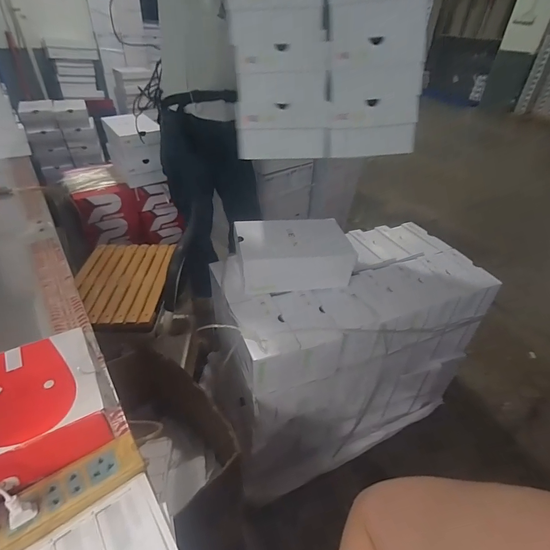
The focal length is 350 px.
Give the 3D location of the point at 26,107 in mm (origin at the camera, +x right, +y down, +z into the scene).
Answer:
(-1381, -931, 1917)

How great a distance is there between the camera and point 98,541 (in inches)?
15.00

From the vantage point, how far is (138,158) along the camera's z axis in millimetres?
1402

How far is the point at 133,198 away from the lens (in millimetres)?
1530

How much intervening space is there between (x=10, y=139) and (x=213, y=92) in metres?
0.800

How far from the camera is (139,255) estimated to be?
3.683 feet

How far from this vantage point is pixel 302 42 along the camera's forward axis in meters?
0.674

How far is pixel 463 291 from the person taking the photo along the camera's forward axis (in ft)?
3.325

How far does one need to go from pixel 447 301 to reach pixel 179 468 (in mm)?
826

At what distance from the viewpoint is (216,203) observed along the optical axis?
1.462m

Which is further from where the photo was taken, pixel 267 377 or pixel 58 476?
pixel 267 377

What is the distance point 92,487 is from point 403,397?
3.416 ft

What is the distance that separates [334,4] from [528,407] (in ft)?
5.011

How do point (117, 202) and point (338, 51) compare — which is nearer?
point (338, 51)

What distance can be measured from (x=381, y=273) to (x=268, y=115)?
1.831 feet

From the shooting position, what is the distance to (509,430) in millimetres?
1362

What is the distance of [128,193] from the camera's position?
4.995 ft

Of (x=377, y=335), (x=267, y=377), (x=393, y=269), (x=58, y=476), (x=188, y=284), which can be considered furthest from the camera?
(x=188, y=284)

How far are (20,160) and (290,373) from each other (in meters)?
1.314

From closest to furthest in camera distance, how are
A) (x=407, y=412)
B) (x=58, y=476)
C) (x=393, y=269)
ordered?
(x=58, y=476)
(x=393, y=269)
(x=407, y=412)

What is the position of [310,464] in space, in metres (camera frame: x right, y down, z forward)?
(0.114, 0.605, 1.102)

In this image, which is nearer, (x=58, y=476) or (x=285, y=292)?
(x=58, y=476)

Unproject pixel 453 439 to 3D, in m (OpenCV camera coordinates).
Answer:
(0.640, 0.591, 1.240)
